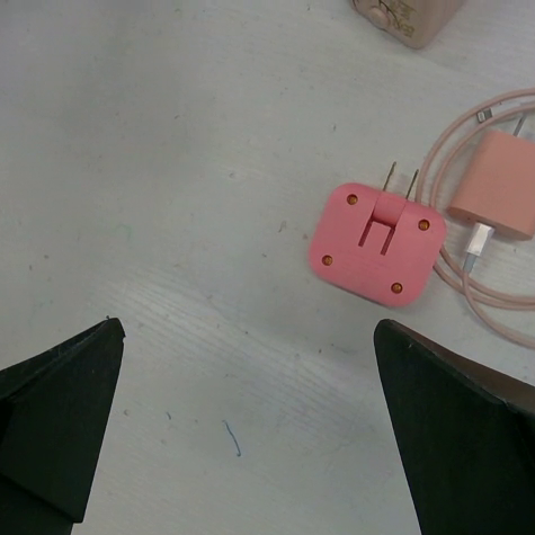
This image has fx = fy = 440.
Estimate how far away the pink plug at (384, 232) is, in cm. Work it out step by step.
Real size ≈ 6.4 cm
Edge pixels: (324, 208), (437, 254)
Apparent size = √((437 − 324)² + (254 − 208)²) = 122 px
Distance = focal length × real size / apparent size = 440 × 6.4 / 122 = 23.1 cm
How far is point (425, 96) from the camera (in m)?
0.248
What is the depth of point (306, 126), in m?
0.265
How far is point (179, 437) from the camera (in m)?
0.286
